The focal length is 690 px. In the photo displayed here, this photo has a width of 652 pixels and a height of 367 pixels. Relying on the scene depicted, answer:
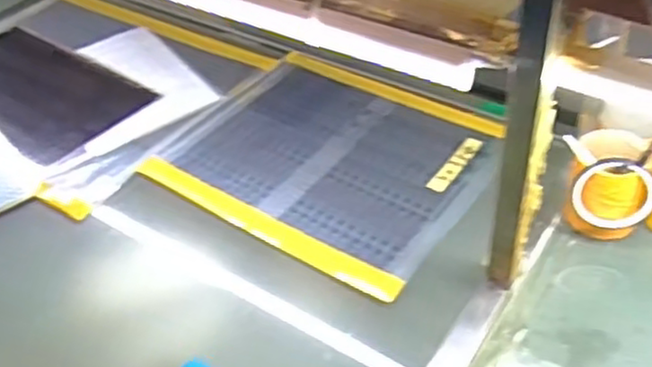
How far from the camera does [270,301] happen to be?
0.812 m

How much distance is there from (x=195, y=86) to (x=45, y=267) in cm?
38.5

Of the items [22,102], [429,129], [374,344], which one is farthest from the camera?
[22,102]

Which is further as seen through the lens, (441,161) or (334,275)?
(441,161)

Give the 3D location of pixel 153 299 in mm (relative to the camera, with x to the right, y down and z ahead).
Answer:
(-203, 136, 820)

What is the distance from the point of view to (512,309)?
767mm

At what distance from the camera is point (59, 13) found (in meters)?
1.320

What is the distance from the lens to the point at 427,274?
80.0 cm

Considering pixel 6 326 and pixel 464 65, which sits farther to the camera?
pixel 6 326

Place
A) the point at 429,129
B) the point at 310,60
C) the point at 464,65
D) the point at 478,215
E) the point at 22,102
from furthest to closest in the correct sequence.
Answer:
the point at 22,102 → the point at 310,60 → the point at 429,129 → the point at 478,215 → the point at 464,65

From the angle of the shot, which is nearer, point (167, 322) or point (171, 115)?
point (167, 322)

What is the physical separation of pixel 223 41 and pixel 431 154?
465 millimetres

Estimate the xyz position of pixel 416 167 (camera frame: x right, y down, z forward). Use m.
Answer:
(0.121, -0.021, 0.933)

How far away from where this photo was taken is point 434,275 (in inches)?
31.49

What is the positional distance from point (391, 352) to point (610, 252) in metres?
0.300

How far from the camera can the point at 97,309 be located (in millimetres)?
806

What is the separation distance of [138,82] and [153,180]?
0.265m

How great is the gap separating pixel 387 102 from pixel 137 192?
15.08 inches

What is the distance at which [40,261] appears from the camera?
855 mm

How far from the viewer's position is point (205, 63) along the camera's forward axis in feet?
3.778

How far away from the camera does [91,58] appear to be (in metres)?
1.238

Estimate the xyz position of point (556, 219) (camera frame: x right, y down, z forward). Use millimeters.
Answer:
(283, 45, 852)

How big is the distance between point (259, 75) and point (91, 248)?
1.300 ft
